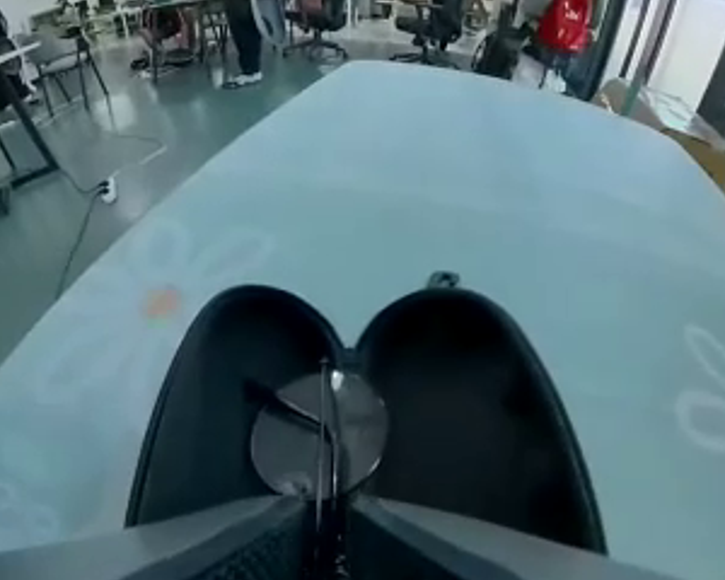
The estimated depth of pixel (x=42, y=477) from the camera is 11.5 centimeters.
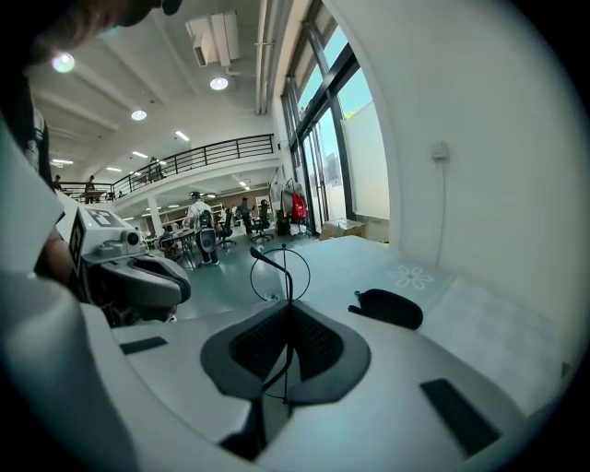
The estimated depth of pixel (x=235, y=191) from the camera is 436.1 centimeters.
